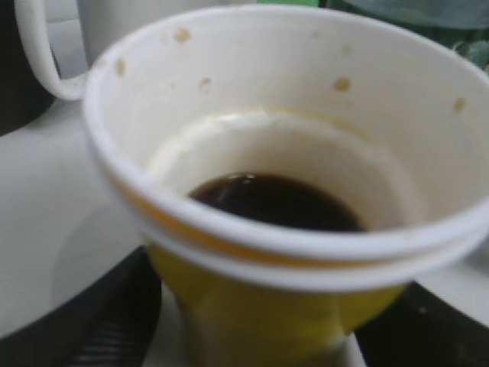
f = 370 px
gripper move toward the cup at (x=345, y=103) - Right by 0.03 meters, up by 0.05 meters, forward by 0.00 meters
